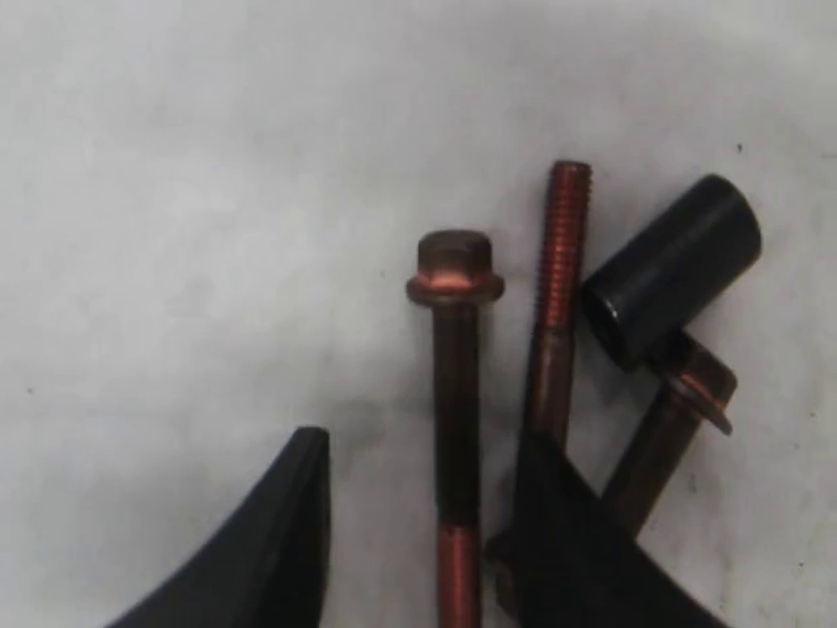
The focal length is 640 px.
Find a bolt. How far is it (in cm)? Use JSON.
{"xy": [699, 385], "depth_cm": 11.2}
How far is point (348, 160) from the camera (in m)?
0.119
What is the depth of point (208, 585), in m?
0.075
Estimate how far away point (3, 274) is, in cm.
11.7
